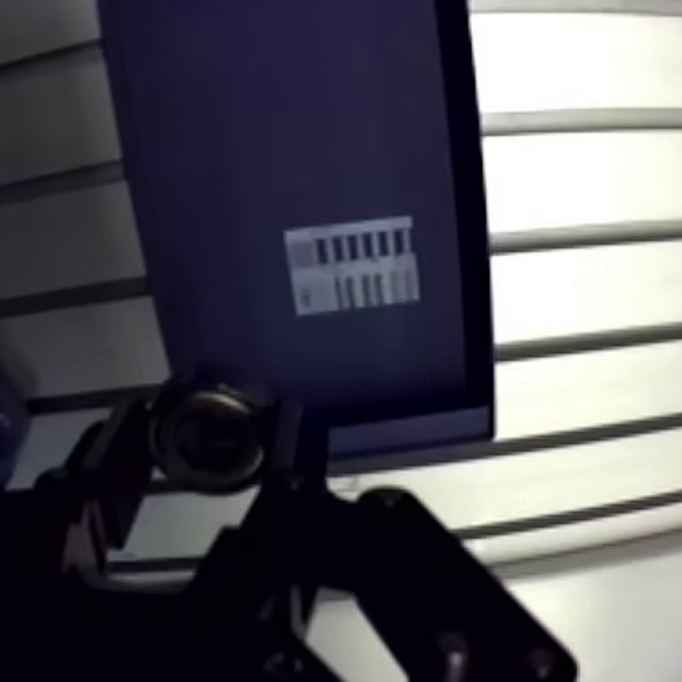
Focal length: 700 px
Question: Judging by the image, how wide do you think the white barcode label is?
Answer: ~35 mm

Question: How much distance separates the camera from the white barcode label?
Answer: ~274 mm

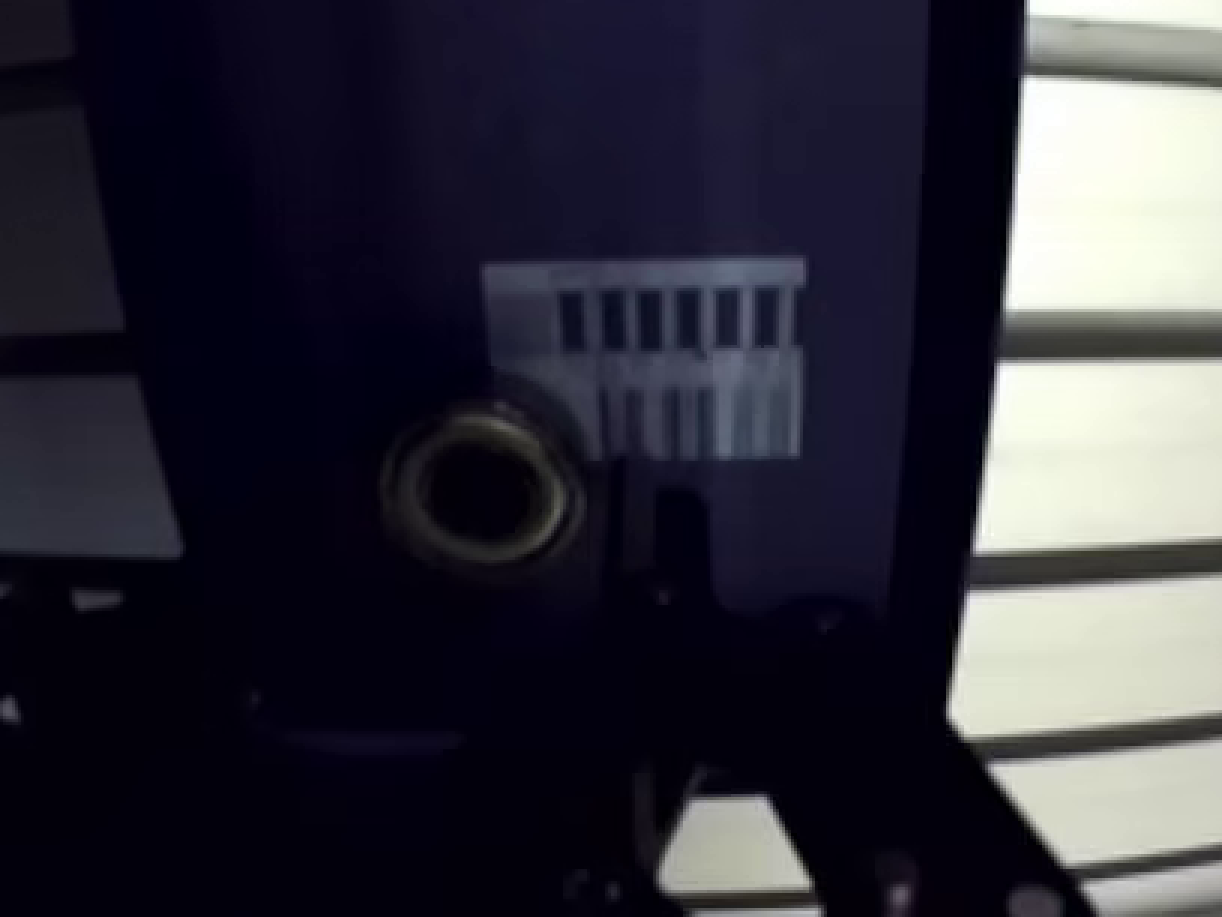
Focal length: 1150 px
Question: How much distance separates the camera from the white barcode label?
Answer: ~182 mm

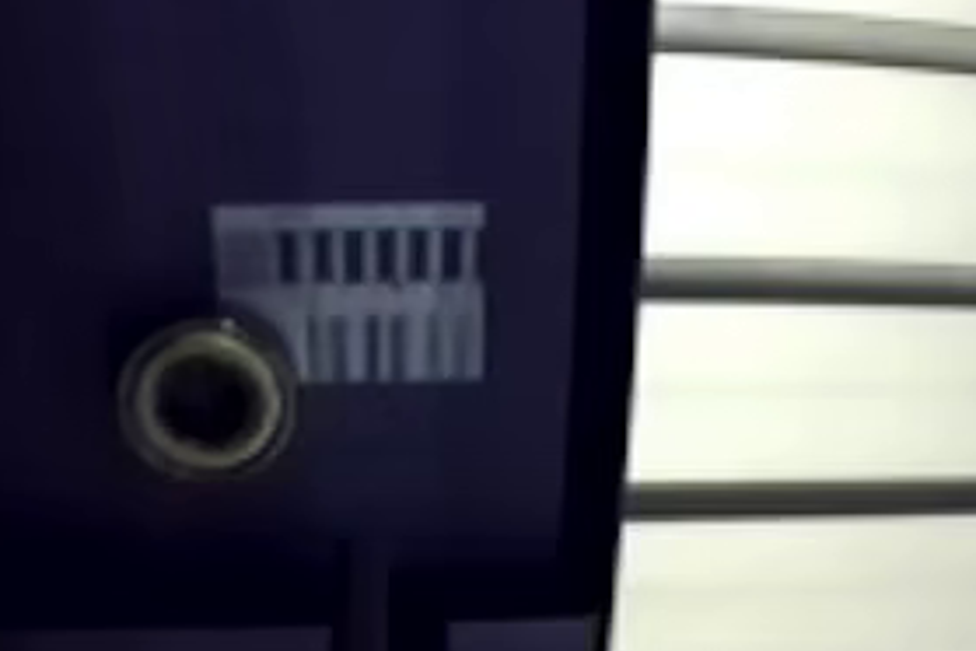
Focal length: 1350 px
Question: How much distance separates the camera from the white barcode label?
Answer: ~251 mm

